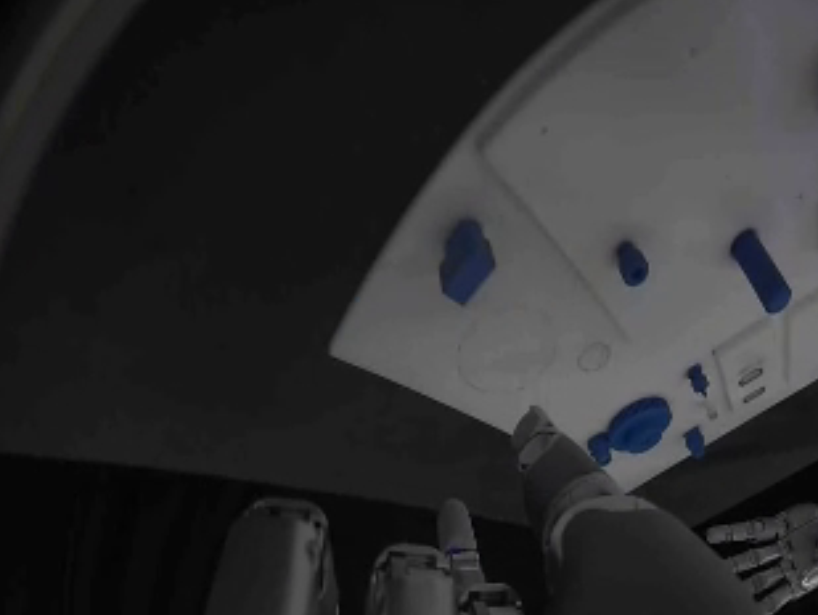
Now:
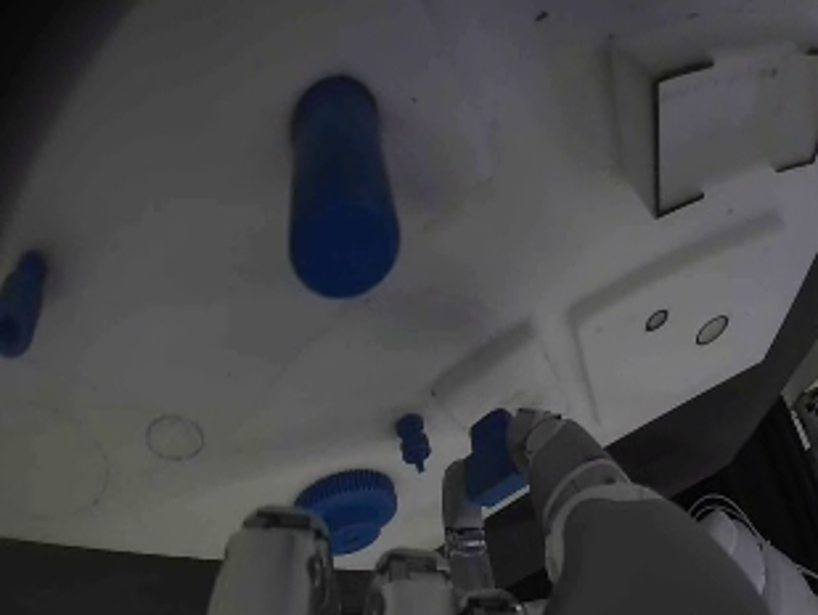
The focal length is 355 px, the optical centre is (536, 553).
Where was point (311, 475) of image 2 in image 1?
[636, 395]
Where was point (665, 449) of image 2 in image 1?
out of view
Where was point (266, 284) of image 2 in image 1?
[696, 290]
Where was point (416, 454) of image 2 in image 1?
[704, 386]
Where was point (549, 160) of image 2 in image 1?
[792, 246]
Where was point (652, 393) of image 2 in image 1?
out of view
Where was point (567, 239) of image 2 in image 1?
[792, 277]
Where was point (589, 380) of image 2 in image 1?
[789, 350]
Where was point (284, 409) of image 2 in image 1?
[650, 350]
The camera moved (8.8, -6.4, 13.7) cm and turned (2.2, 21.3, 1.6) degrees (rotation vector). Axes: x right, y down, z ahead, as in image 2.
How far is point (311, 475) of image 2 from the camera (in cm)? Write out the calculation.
Match in image 1: (636, 395)
Lens distortion: too large to triangulate
Depth by eye ≈ 15.8 cm
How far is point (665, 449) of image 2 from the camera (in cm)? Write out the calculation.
Match in image 1: out of view, so can't triangulate
Depth by eye ≈ 37.8 cm
